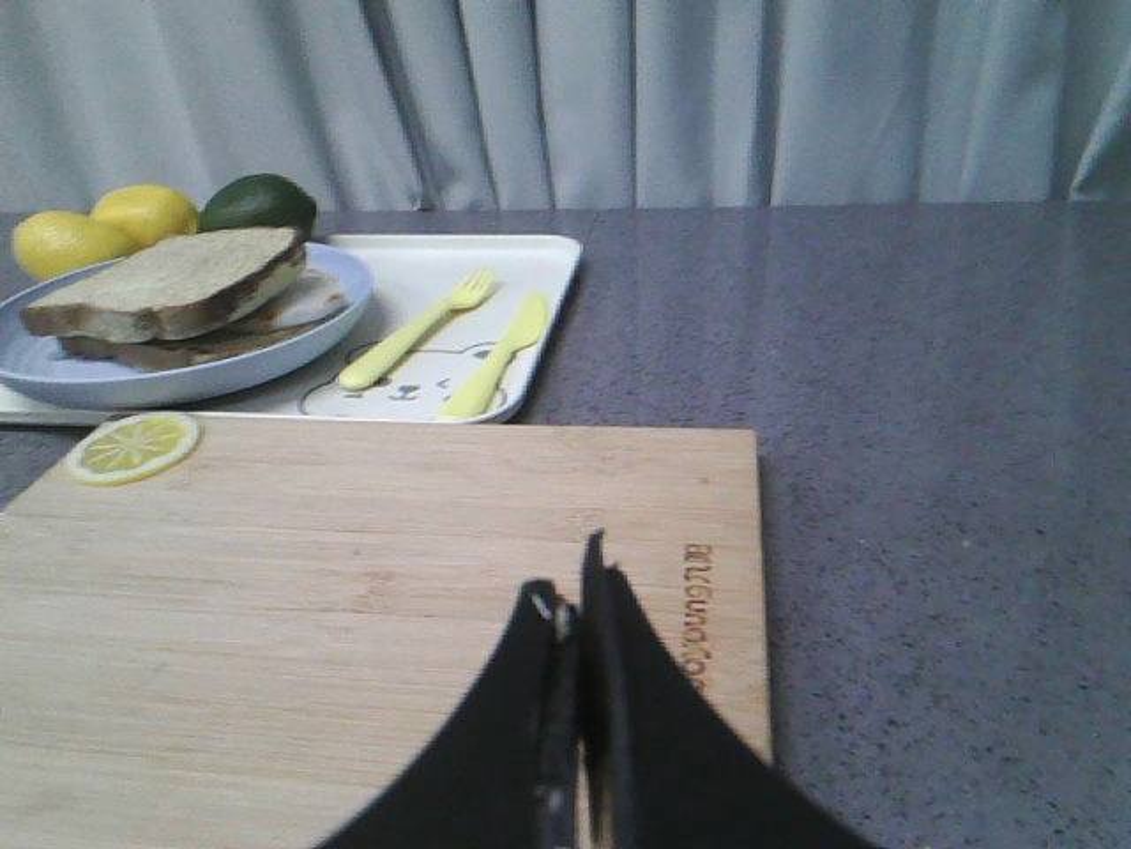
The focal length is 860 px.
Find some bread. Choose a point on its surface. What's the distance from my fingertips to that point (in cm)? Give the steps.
Where the fingertips would meet: pixel (577, 641), depth ≈ 11.7 cm
Bread: pixel (182, 287), depth ≈ 47.9 cm
Ahead = object depth − fingertip depth = 47.9 − 11.7 = 36.2 cm
Right of the fingertips ≈ -21.5 cm
Down from the fingertips ≈ -9.7 cm
Straight-line distance = √(ahead² + right² + down²) = √(36.2² + (-21.5)² + (-9.7)²) = 43.2 cm
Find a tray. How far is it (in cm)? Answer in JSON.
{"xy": [414, 269], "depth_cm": 63.9}
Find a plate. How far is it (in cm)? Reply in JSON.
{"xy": [37, 370], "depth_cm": 49.5}
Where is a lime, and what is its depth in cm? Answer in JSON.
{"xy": [257, 198], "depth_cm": 62.2}
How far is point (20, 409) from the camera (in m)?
0.47
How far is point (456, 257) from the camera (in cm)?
65.4
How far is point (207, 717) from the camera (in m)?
0.28
